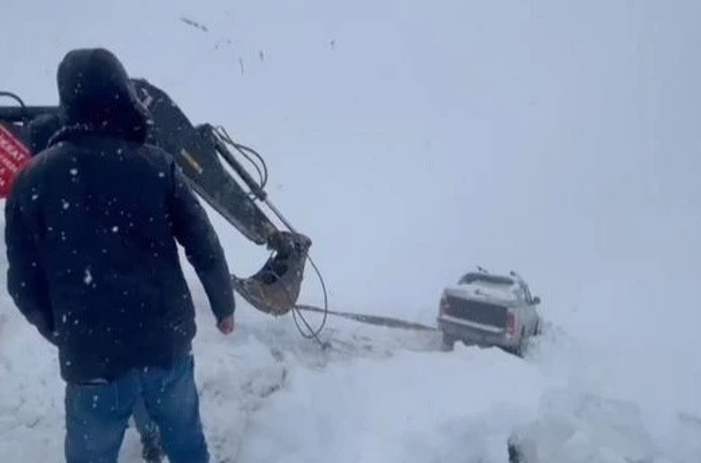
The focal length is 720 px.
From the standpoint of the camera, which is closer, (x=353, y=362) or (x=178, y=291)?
(x=178, y=291)

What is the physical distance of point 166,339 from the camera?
3293 millimetres

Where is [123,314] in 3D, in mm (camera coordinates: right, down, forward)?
(-996, 363, 3149)

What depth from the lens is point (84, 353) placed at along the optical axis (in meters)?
3.16

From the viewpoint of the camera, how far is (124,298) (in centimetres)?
313

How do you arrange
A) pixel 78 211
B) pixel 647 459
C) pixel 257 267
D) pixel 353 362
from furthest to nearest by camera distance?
pixel 257 267, pixel 353 362, pixel 647 459, pixel 78 211

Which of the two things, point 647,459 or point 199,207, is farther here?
point 647,459

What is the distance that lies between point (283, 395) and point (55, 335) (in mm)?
1853

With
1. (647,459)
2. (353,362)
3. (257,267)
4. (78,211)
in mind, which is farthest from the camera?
(257,267)

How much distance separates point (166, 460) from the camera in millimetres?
4412

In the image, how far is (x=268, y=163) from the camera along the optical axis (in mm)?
13683

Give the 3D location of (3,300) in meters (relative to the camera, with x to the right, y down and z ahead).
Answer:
(-3.17, 0.63, 6.56)

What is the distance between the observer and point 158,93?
477 cm

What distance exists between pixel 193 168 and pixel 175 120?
1.19 feet

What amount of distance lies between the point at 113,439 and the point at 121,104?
1.57 m

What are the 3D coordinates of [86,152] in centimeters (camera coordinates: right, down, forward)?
(-112, -33, 306)

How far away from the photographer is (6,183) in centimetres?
432

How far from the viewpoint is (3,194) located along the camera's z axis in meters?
4.35

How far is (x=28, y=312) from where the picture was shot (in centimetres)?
327

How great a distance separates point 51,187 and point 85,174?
6.2 inches

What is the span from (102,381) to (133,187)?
2.91ft

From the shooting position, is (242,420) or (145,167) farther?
(242,420)

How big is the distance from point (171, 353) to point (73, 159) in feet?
3.21
